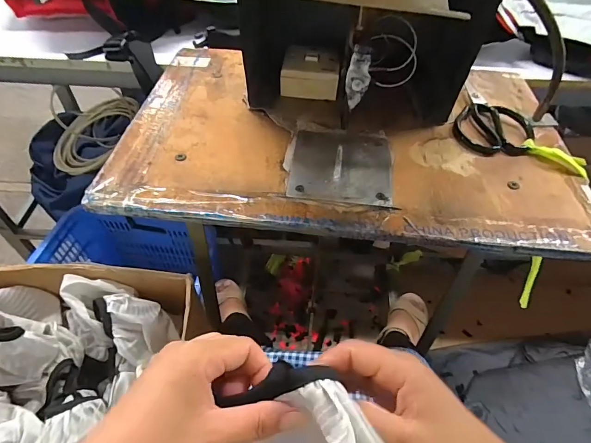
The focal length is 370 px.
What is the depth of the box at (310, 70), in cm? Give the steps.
Edges: (280, 73), (339, 73)
Physical size ≈ 9.0 cm
Size in the image = 339 − 280 = 59 px
Distance = focal length × physical size ÷ size in the image = 370 × 9.0 ÷ 59 = 56.4 cm
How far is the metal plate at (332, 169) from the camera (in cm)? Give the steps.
Edges: (284, 161), (391, 173)
Physical size ≈ 13.9 cm
Size in the image = √((391 − 284)² + (173 − 161)²) = 108 px
Distance = focal length × physical size ÷ size in the image = 370 × 13.9 ÷ 108 = 47.6 cm
